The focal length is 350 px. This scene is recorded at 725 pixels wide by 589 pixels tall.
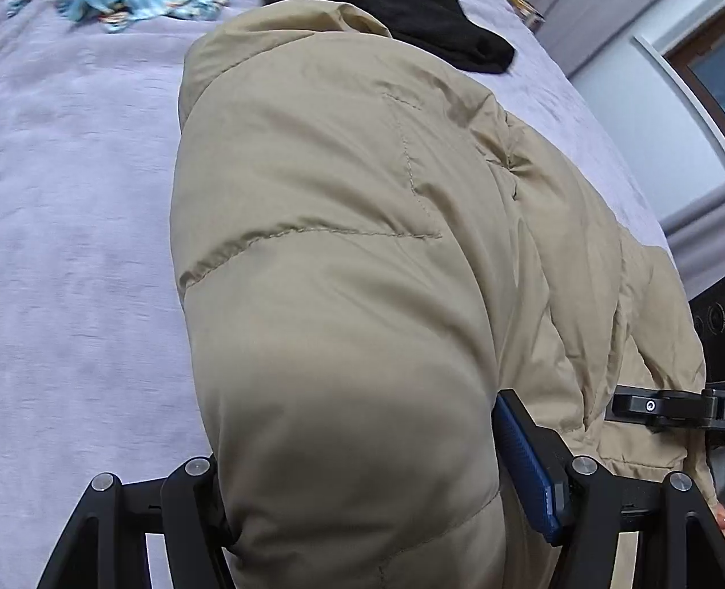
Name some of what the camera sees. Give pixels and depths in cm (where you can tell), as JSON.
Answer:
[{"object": "beige padded jacket", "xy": [342, 231]}, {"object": "black garment", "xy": [387, 8], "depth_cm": 48.4}]

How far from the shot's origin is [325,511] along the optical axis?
0.065 meters

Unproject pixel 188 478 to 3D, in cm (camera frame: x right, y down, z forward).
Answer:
(-4.4, 4.5, 7.1)

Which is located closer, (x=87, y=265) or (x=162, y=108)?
(x=87, y=265)

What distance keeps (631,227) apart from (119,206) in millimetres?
793

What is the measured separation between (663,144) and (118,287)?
5.001ft

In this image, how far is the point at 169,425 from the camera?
0.195 m

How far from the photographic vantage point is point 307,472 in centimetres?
6.5

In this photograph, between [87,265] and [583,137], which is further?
[583,137]

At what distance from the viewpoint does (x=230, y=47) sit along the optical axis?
137mm

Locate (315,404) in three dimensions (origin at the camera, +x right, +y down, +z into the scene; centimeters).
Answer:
(-0.9, 2.1, 6.7)

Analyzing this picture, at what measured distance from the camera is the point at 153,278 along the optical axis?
22.4 centimetres

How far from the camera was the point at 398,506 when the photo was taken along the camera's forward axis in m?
0.067

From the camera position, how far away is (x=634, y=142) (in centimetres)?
97.7

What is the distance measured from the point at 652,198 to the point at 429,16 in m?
1.014

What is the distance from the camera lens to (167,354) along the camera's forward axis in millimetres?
210

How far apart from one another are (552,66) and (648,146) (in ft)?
1.813

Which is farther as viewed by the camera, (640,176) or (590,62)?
(590,62)
